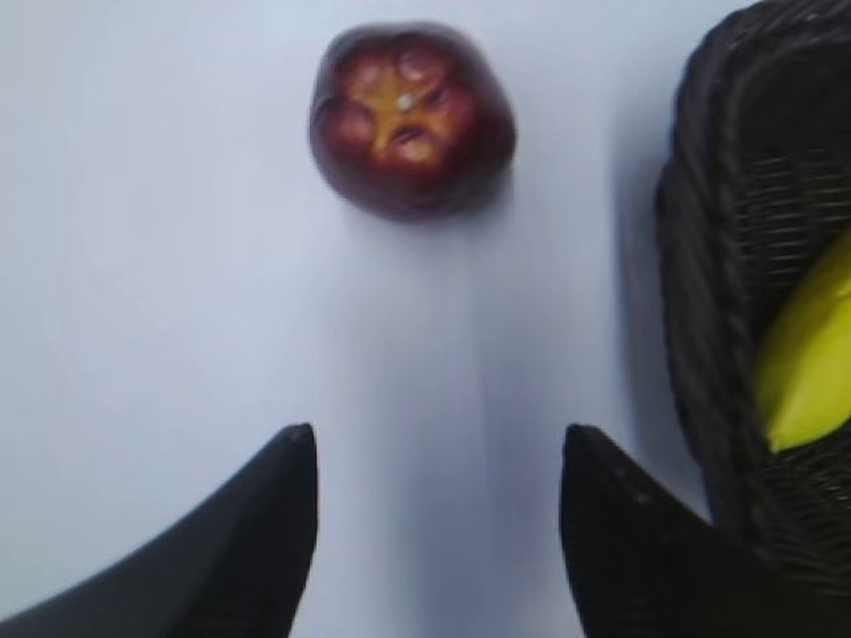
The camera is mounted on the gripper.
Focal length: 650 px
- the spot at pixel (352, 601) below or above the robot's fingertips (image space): Below.
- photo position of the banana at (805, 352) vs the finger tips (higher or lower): Higher.
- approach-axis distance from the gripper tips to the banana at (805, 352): 12.0cm.
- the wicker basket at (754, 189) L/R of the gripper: Right.
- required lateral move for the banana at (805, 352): Right.
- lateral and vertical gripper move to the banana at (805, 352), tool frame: 13.6cm to the right and 3.1cm down.
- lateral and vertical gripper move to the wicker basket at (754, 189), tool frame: 12.4cm to the right and 2.3cm up.
